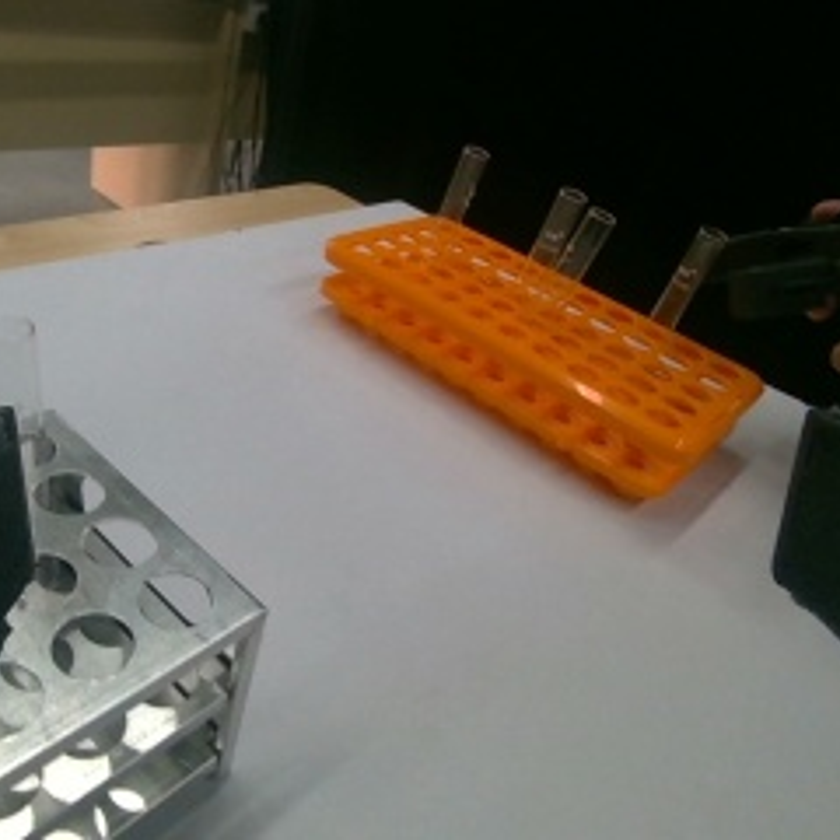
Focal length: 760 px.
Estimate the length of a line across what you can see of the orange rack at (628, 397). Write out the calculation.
True size ~ 24.3 cm
Edges: (330, 241), (712, 447)
Apparent size = sqrt((712 - 330)**2 + (447 - 241)**2) = 434 px
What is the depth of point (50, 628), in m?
0.173
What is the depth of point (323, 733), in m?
0.248
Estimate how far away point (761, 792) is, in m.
0.262
